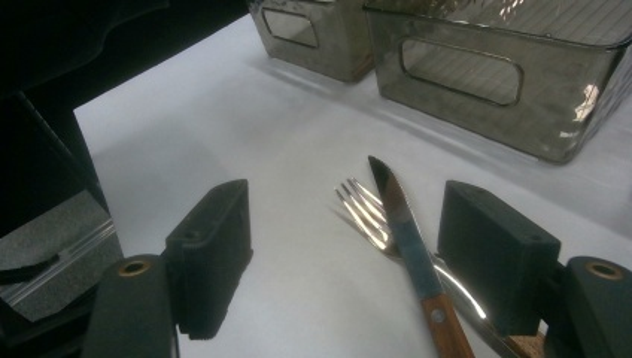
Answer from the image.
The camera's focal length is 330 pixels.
**What distance separates the steel fork @ (x=365, y=214) from the camera in centimetres? No need to be exact. Format: JSON**
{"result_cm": 21}

**So how far away from us is the wood-handled knife @ (x=403, y=224) in this picture in centimetres? No need to be exact. Format: JSON**
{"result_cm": 18}

**Could you check if the surface at (x=336, y=319) is closer to the camera than 26 centimetres? Format: JSON**
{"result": true}

**What's the distance to the surface at (x=461, y=66) from the camera position in centimetres? No need to be exact. Format: JSON**
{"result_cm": 20}

**Compute the depth of the surface at (x=391, y=334) in camera coordinates. Report lengths in centimetres. No need to be exact. Format: JSON**
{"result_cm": 16}

**How far away from the viewer does the surface at (x=522, y=52) sit in centimetres? No need to be exact. Format: JSON**
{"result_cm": 16}

**Estimate how far from the lens the surface at (x=482, y=121) is. Report lengths in centimetres. No need to be exact. Format: JSON**
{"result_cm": 21}

**Could you check which is nearer to the camera, the surface at (x=145, y=87) or the surface at (x=506, y=327)? Format: JSON**
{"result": "surface at (x=506, y=327)"}

